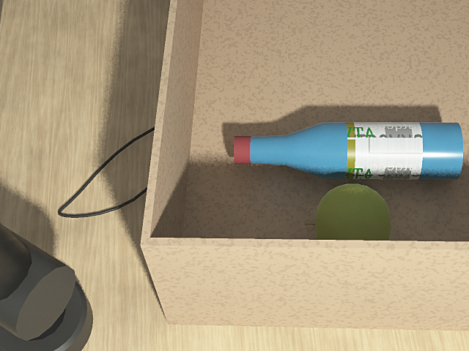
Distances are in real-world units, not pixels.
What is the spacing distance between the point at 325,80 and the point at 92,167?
287 mm

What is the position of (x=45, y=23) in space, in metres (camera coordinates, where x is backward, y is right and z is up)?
(-0.946, -0.242, 0.195)

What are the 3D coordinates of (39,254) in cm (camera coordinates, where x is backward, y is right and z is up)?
(-61.9, -16.3, -6.7)

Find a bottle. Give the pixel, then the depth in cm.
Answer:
[362,150], 74.7 cm

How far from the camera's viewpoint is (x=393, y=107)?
33.15 inches

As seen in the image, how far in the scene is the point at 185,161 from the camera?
78.2 cm

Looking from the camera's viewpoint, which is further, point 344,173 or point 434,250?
point 344,173

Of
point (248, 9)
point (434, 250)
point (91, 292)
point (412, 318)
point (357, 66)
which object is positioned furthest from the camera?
point (248, 9)

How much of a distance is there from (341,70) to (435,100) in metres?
0.115

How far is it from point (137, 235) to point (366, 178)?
24.6cm

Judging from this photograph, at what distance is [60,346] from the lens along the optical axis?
0.676 m

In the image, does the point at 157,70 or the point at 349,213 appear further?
the point at 157,70

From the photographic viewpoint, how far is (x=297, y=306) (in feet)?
2.185

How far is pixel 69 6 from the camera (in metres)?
0.959

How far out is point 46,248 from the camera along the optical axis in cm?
77.1

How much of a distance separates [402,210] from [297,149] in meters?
0.127

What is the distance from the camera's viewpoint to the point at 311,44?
0.899m

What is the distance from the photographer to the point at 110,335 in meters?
0.716
